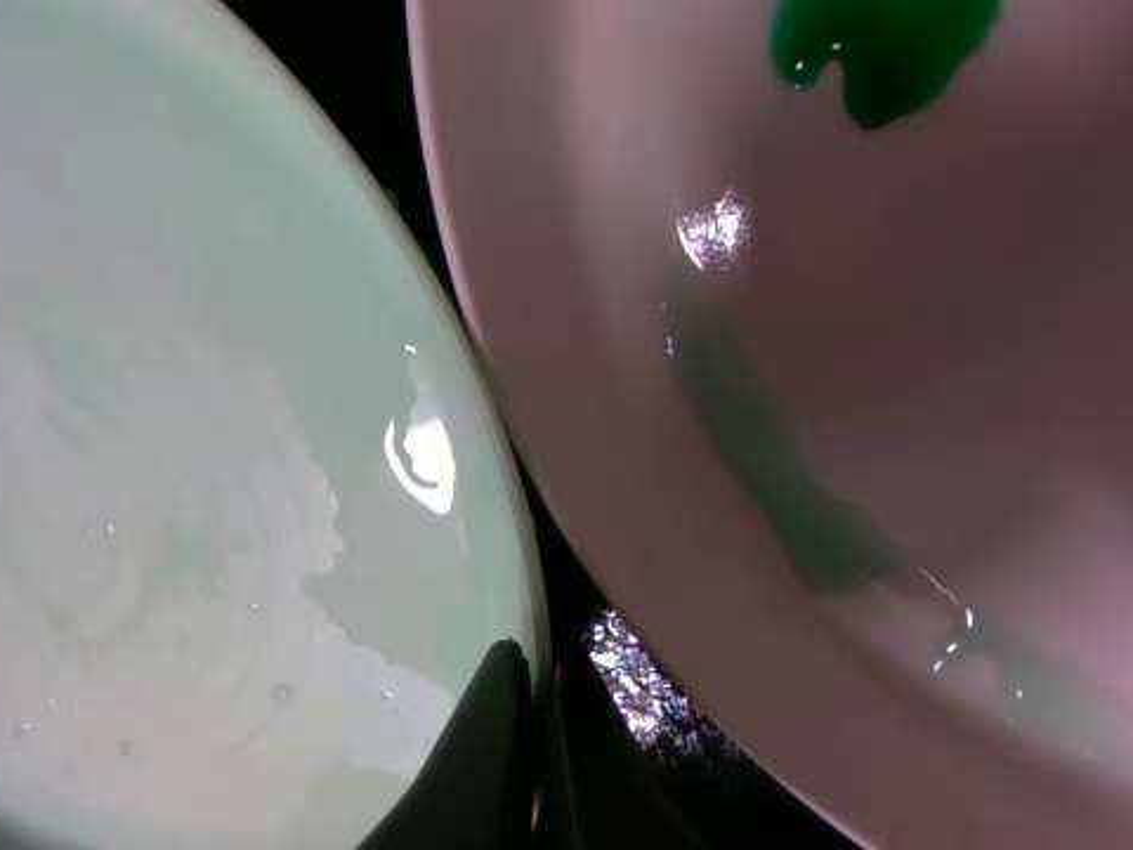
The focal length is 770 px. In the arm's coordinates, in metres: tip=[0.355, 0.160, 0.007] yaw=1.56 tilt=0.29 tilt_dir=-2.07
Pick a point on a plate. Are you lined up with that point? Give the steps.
Plate: at (865, 237)
Going straight down, the gripper lands at: (548, 642)
Error right in the picture ≈ 0.033 m
Error up in the picture ≈ 0.056 m
Picture right, in the arm's axes = (cos(yaw), sin(yaw)) = (cos(1.56), sin(1.56)) = (0.011, 1.000)
Picture up, in the arm's axes = (-sin(yaw), cos(yaw)) = (-1.000, 0.011)
Move = error right * picture right + error up * picture up = 0.033 * (0.011, 1.000) + 0.056 * (-1.000, 0.011) = (-0.056, 0.034) m
Goal = tip + move = (0.355, 0.160) + (-0.056, 0.034) = (0.299, 0.194) m
Length of the move = sqrt((-0.056)^2 + 0.034^2) = 0.066 m
Lined up (within 0.02 m)? 0.066 >= 0.02, so no
